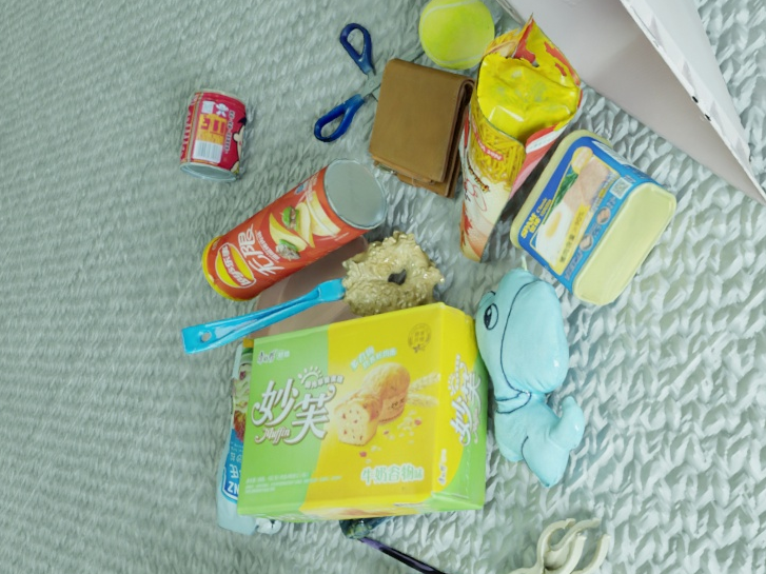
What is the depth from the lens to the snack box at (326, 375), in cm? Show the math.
Edge pixels: (246, 411), (487, 411)
Actual span parallel to the image plane: about 19.9 cm
Apparent span = 487 - 246 = 241 px
Focal length: about 970 px
Depth = focal length * actual span / apparent span = 970 * 19.9 / 241 = 80.1 cm
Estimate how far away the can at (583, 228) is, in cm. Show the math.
Edge pixels: (648, 175), (563, 286)
Actual span parallel to the image plane: about 10.1 cm
Apparent span = sqrt((648 - 563)^2 + (286 - 175)^2) = 140 px
Depth = focal length * actual span / apparent span = 970 * 10.1 / 140 = 70.0 cm
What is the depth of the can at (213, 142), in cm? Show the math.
Edge pixels: (219, 92), (208, 180)
Actual span parallel to the image plane: about 10.5 cm
Apparent span = sqrt((219 - 208)^2 + (180 - 92)^2) = 89 px
Depth = focal length * actual span / apparent span = 970 * 10.5 / 89 = 114.4 cm
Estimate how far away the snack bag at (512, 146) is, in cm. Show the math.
Edge pixels: (576, 74), (461, 249)
Actual span parallel to the image plane: about 15.9 cm
Apparent span = sqrt((576 - 461)^2 + (249 - 74)^2) = 209 px
Depth = focal length * actual span / apparent span = 970 * 15.9 / 209 = 73.8 cm
